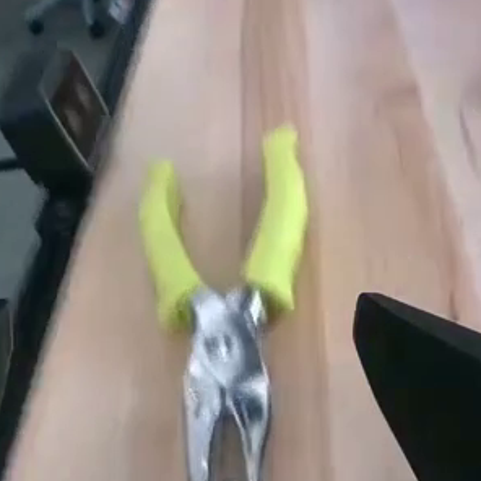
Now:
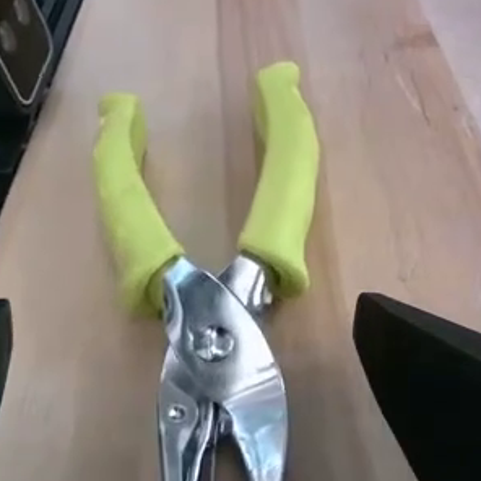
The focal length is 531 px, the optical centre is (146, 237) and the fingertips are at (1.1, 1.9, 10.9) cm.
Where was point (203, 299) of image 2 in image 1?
[216, 319]
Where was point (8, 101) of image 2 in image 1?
[78, 170]
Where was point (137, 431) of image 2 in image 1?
[170, 417]
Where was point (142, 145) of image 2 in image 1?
[175, 198]
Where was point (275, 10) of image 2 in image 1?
[288, 74]
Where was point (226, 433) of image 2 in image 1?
[228, 416]
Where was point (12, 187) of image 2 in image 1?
[80, 234]
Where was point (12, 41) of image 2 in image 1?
[77, 120]
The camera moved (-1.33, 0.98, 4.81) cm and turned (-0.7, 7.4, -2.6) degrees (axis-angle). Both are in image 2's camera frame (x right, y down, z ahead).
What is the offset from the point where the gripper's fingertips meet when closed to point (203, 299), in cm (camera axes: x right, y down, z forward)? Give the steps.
Same point in image 1: (216, 319)
Lens distortion: small
Corrected for the turn = (216, 319) rotated by (0.7, -7.4, 2.6) degrees = (143, 313)
Parallax in x = 143 − 203 = -60 px
Pixels from centre = 143 − 146 = -3 px
Depth = (focal length × move right − pixels from centre × move ahead) ÷ parallax = (531 × (-1.33) − (-3) × 4.81) ÷ (-60) = (-706.23 − (-14.43)) ÷ (-60) = -691.8 ÷ (-60) = 11.5 cm
Right of the camera = (x − centre x) × depth ÷ focal length = (203 − 146) × 11.5 ÷ 531 = 1.2 cm
Down from the camera = (y − centre y) × depth ÷ focal length = (299 − 237) × 11.5 ÷ 531 = 1.3 cm
From the fingertips = (right, down, depth) − fingertips = (1.2, 1.3, 11.5) − (1.1, 1.9, 10.9) = (0.1, -0.6, 0.6) cm
Between the fingers? maybe
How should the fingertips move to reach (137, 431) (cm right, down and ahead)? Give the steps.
Same point in image 1: (170, 417)
Lens distortion: small
Corrected for the turn = (170, 417) rotated by (0.7, -7.4, 2.6) degrees = (93, 410)
Parallax in x = 93 − 137 = -44 px
Pixels from centre = 93 − 146 = -53 px
Depth = (focal length × move right − pixels from centre × move ahead) ÷ parallax = (531 × (-1.33) − (-53) × 4.81) ÷ (-44) = (-706.23 − (-254.93)) ÷ (-44) = -451.3 ÷ (-44) = 10.3 cm
Right of the camera = (x − centre x) × depth ÷ focal length = (137 − 146) × 10.3 ÷ 531 = -0.2 cm
Down from the camera = (y − centre y) × depth ÷ focal length = (431 − 237) × 10.3 ÷ 531 = 3.8 cm
From the fingertips = (right, down, depth) − fingertips = (-0.2, 3.8, 10.3) − (1.1, 1.9, 10.9) = (-1.3, 1.9, -0.6) cm
Between the fingers? maybe
